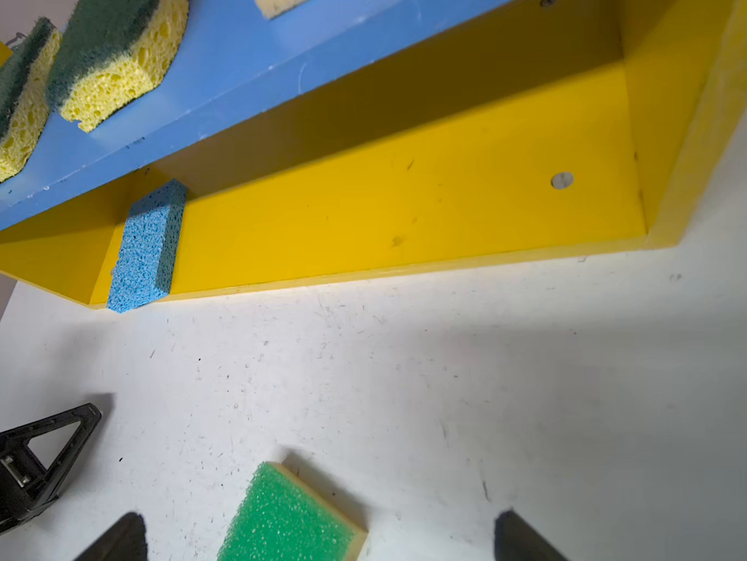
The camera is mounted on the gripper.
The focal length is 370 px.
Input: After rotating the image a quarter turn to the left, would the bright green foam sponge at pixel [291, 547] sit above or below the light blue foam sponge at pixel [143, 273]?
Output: above
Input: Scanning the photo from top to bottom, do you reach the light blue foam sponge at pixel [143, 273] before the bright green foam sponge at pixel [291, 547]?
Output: yes
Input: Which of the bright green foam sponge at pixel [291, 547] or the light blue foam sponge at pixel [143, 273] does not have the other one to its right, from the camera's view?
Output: the bright green foam sponge
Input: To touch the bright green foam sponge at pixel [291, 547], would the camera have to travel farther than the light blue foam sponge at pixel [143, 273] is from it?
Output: no
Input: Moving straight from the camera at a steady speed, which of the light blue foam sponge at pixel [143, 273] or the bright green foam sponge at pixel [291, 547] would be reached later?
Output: the light blue foam sponge
